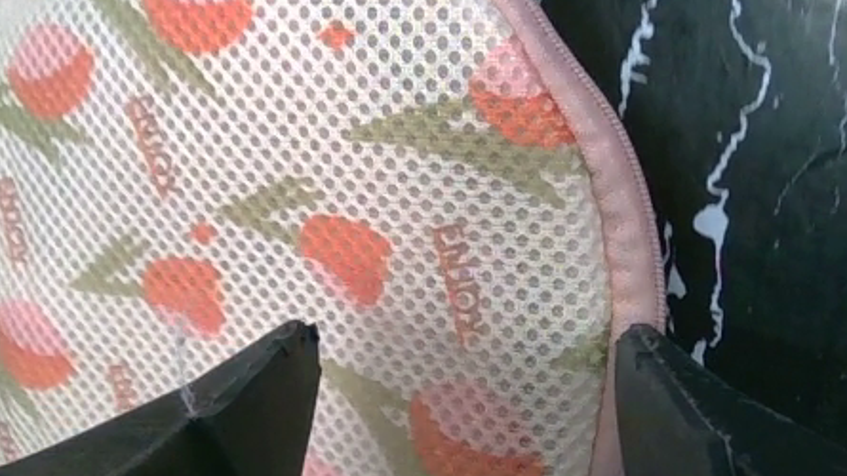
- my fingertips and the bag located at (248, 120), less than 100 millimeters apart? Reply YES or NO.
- YES
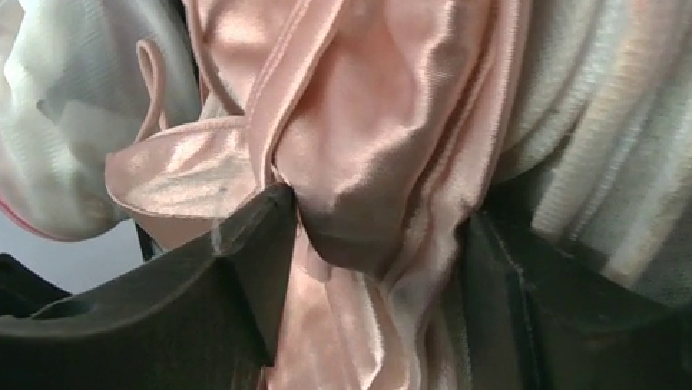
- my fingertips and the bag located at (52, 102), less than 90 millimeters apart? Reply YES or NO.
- NO
